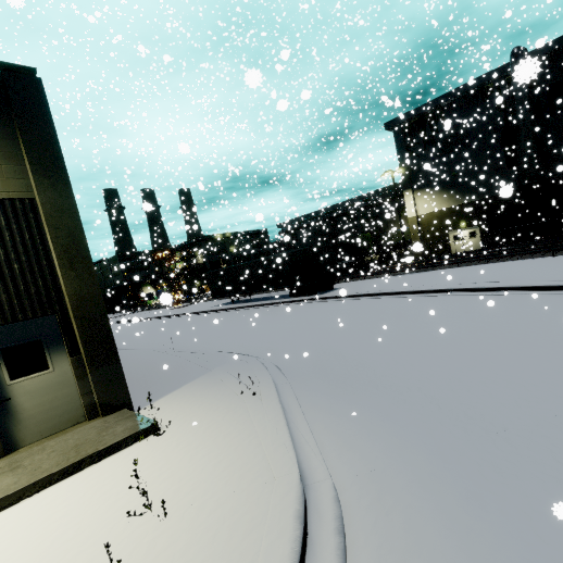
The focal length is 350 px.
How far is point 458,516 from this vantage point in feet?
11.3

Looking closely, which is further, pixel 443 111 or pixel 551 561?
pixel 443 111

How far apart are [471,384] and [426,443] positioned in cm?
222

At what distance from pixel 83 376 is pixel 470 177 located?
38.5 m

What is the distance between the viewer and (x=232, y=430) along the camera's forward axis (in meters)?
6.06

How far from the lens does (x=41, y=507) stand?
4923 mm

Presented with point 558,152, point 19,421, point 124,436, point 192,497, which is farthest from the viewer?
point 558,152

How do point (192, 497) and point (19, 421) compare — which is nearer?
point (192, 497)

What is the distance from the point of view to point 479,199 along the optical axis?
3528cm

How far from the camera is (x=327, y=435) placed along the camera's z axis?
18.7 ft

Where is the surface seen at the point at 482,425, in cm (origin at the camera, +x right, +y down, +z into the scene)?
(300, 217, 500)

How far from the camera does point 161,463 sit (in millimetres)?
5441

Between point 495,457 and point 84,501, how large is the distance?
18.6 feet

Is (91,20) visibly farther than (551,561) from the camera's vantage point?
Yes

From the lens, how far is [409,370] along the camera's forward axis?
308 inches

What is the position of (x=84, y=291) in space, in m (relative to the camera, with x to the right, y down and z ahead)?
(-4.41, 0.28, 7.86)

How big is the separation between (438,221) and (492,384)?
118 ft

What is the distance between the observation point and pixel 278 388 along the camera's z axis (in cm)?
827

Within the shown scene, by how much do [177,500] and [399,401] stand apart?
4138mm

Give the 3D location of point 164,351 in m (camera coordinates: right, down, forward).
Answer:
(-5.30, 3.27, 15.69)

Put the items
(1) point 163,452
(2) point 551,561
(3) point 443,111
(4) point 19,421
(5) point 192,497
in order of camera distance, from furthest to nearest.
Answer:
(3) point 443,111
(4) point 19,421
(1) point 163,452
(5) point 192,497
(2) point 551,561

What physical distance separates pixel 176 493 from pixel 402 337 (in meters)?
8.06

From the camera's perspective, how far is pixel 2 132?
745 cm
